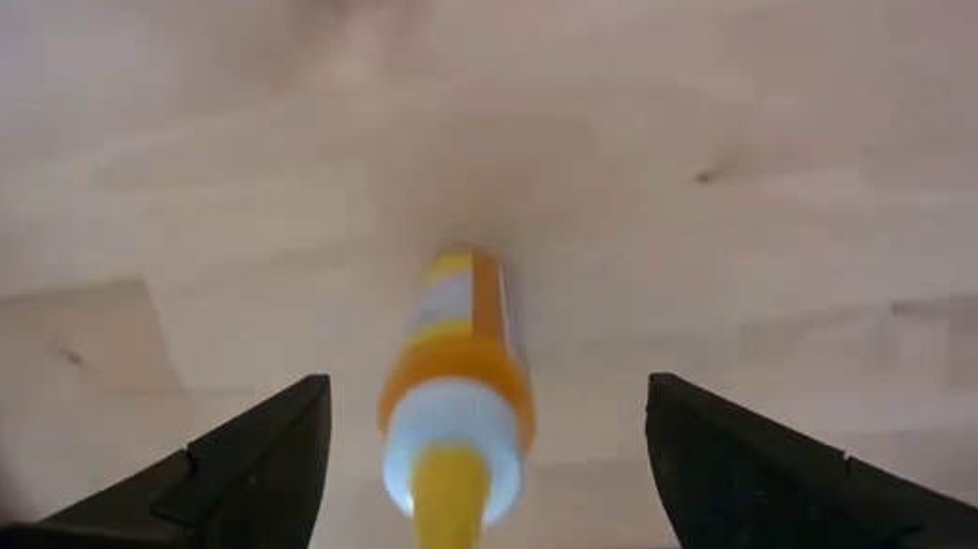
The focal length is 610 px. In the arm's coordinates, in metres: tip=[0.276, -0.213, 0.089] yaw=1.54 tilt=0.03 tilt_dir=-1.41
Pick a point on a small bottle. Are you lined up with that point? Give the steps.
Small bottle: at (457, 415)
Where the gripper would land: (460, 330)
Error right in the picture ≈ -0.001 m
Error up in the picture ≈ -0.008 m
Picture right, in the arm's axes = (cos(yaw), sin(yaw)) = (cos(1.54), sin(1.54)) = (0.031, 1.000)
Picture up, in the arm's axes = (-sin(yaw), cos(yaw)) = (-1.000, 0.031)
Move = error right × picture right + error up × picture up = -0.001 × (0.031, 1.000) + (-0.008) × (-1.000, 0.031) = (0.008, -0.001) m
New position = tip + move = (0.276, -0.213) + (0.008, -0.001) = (0.284, -0.214) m
Length of the move = √(0.008² + (-0.001)²) = 0.008 m
Lined up (within 0.02 m)? 0.008 < 0.02, so yes
